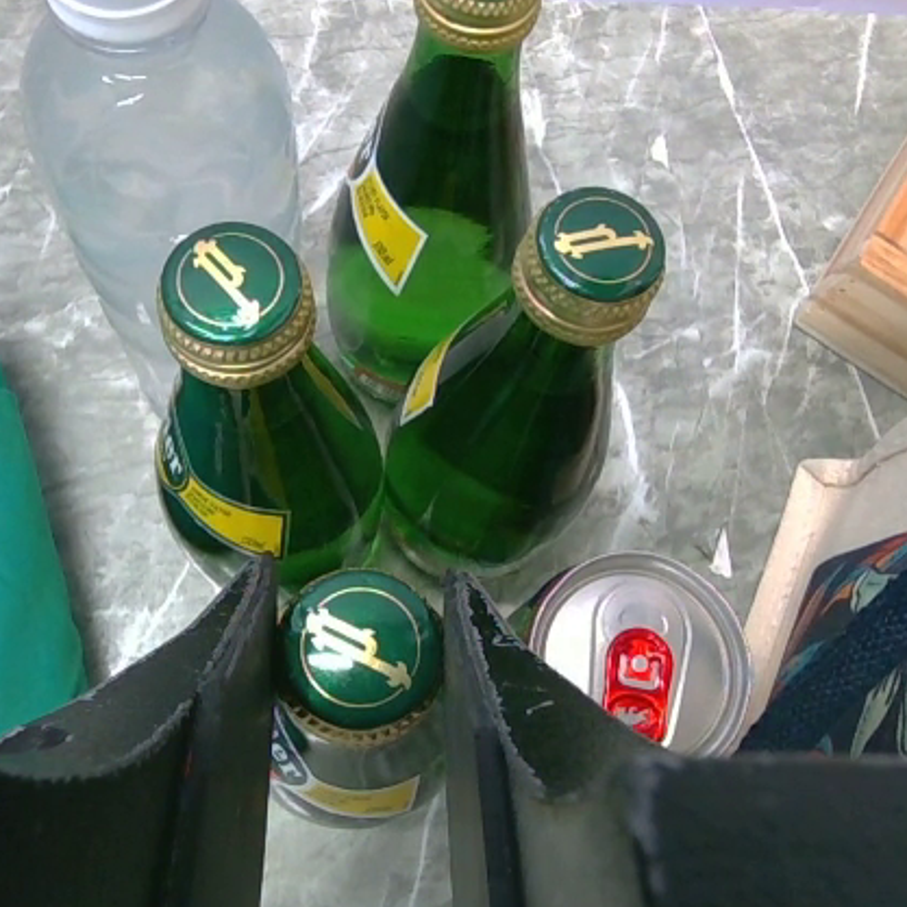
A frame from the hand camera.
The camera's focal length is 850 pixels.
Query: How far the fingers are from the green bottle at [357, 664]?
Result: 0.8 inches
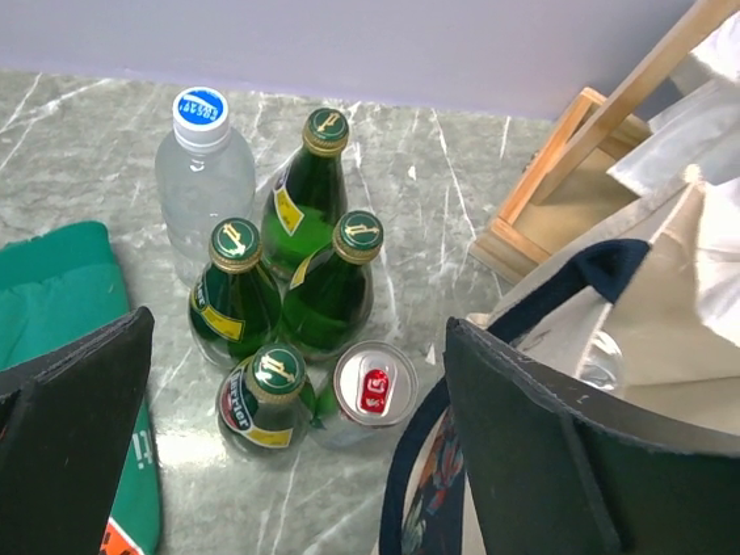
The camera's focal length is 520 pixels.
Query: How far the fingers are from the can at [373, 387]?
Result: 6.6 inches
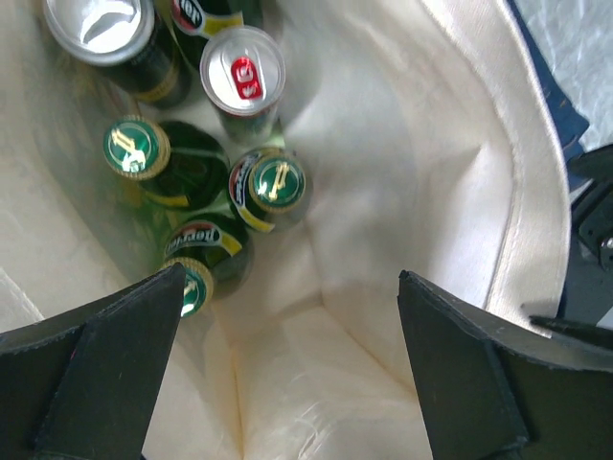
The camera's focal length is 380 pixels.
Query: How far the fingers are from the silver-topped can at [101, 24]?
Result: 6.8 inches
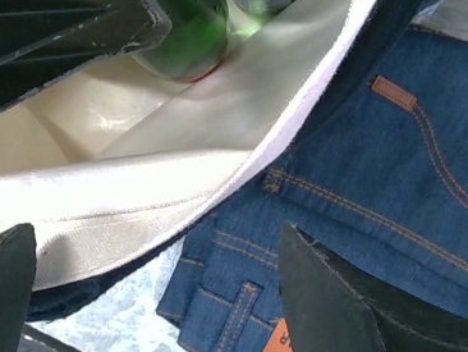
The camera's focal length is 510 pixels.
Query: How far the fingers are from the jeans at [418, 165]?
Result: 9.1 inches
